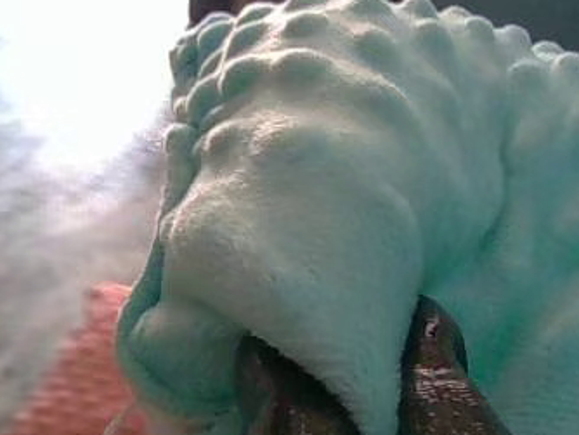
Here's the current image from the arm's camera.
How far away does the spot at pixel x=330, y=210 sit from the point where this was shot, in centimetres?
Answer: 8.7
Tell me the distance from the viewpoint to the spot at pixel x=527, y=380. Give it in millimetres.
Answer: 102
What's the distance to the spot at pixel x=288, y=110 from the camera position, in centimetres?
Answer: 10.9
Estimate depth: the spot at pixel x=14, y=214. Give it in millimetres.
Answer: 1275
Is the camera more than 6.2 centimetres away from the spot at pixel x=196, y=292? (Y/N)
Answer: Y
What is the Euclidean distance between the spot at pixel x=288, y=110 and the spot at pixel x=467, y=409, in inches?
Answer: 2.3
